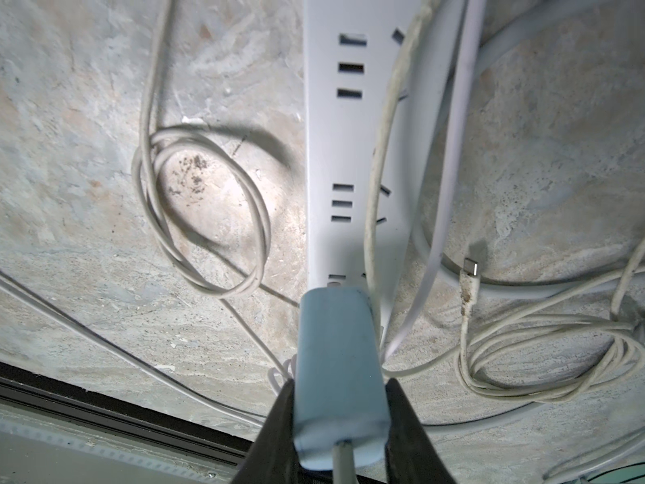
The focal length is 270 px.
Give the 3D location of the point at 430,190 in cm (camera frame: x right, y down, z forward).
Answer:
(5.4, -2.4, 13.1)

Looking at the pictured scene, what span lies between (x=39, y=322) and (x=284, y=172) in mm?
225

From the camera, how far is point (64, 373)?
25.2 centimetres

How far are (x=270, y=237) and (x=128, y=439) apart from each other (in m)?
0.322

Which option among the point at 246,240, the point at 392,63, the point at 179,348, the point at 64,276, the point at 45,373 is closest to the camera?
the point at 392,63

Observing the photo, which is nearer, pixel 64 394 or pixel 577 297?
pixel 577 297

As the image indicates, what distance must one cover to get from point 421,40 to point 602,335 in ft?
0.735

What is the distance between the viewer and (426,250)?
144 mm

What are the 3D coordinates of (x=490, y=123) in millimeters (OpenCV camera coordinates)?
(73, -48, 113)

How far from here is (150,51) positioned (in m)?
0.112

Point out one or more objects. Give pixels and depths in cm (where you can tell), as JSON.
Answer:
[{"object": "white lead", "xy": [342, 463], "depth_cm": 6.7}, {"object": "pale blue charger plug", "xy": [337, 334]}, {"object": "white power strip", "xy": [345, 146], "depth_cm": 9.4}]

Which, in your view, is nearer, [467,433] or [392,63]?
[392,63]

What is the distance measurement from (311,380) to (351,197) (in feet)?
0.199

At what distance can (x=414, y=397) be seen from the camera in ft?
0.789

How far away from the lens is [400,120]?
0.315ft

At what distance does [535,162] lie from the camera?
0.120m

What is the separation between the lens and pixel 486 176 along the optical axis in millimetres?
125

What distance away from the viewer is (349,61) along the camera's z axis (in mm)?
82
